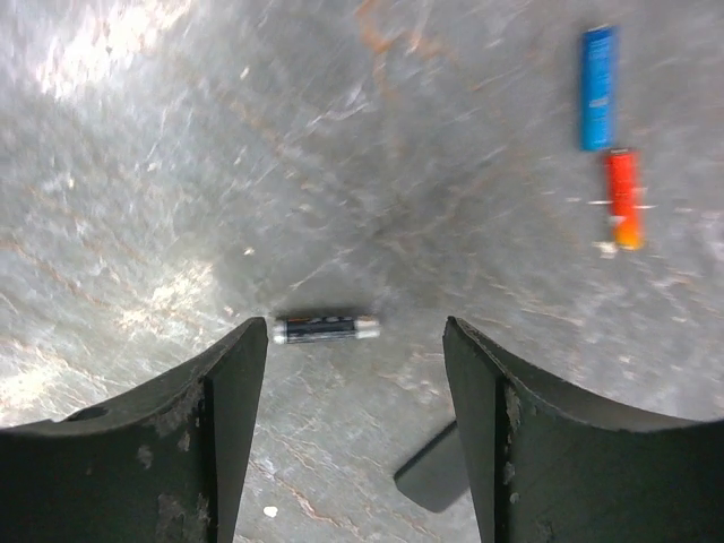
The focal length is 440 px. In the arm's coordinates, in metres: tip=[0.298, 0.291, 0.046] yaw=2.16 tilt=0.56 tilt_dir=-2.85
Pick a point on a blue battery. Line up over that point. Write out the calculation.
Blue battery: at (600, 50)
Going straight down, the gripper lands at: (338, 288)
Gap right in the picture ≈ 0.094 m
Gap up in the picture ≈ 0.089 m
Picture right, in the arm's axes = (cos(yaw), sin(yaw)) = (cos(2.16), sin(2.16)) = (-0.556, 0.831)
Picture up, in the arm's axes = (-sin(yaw), cos(yaw)) = (-0.831, -0.556)
Move = gap right * picture right + gap up * picture up = 0.094 * (-0.556, 0.831) + 0.089 * (-0.831, -0.556) = (-0.126, 0.029) m
New position = tip + move = (0.298, 0.291) + (-0.126, 0.029) = (0.172, 0.320) m
Length of the move = sqrt((-0.126)^2 + 0.029^2) = 0.129 m
Lined up before moving (within 0.02 m)? 0.129 >= 0.02, so no
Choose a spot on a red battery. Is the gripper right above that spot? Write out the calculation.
Red battery: at (622, 161)
Going straight down, the gripper lands at: (338, 288)
Gap right in the picture ≈ 0.112 m
Gap up in the picture ≈ 0.049 m
Picture right, in the arm's axes = (cos(yaw), sin(yaw)) = (cos(2.16), sin(2.16)) = (-0.556, 0.831)
Picture up, in the arm's axes = (-sin(yaw), cos(yaw)) = (-0.831, -0.556)
Move = gap right * picture right + gap up * picture up = 0.112 * (-0.556, 0.831) + 0.049 * (-0.831, -0.556) = (-0.103, 0.066) m
New position = tip + move = (0.298, 0.291) + (-0.103, 0.066) = (0.195, 0.357) m
Length of the move = sqrt((-0.103)^2 + 0.066^2) = 0.122 m
Lined up (within 0.02 m)? 0.122 >= 0.02, so no
